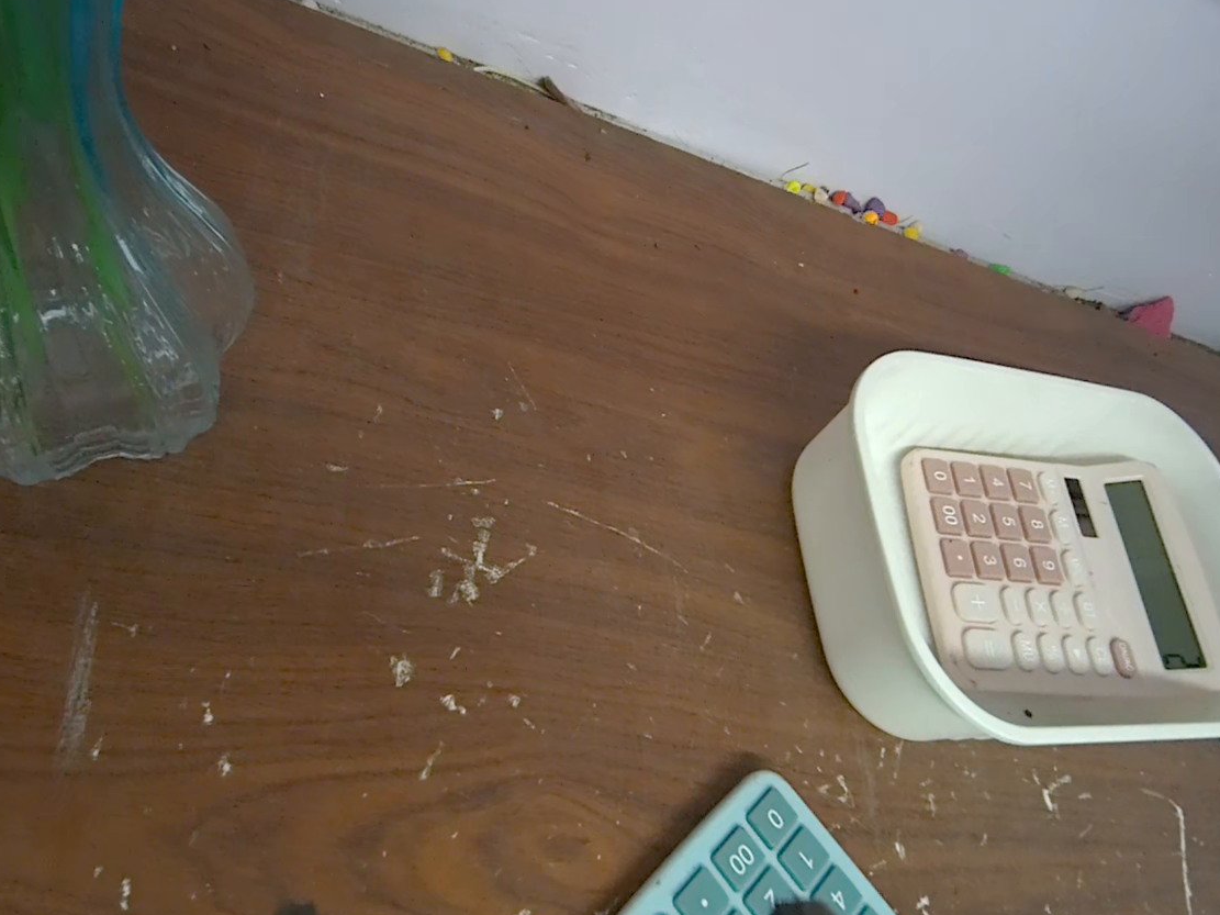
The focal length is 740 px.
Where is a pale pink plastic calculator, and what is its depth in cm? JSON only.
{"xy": [1062, 573], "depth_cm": 36.8}
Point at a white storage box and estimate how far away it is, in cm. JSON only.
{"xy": [930, 400], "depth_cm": 36.0}
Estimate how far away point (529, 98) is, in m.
0.420
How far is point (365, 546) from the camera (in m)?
0.288
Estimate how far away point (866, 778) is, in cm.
32.2
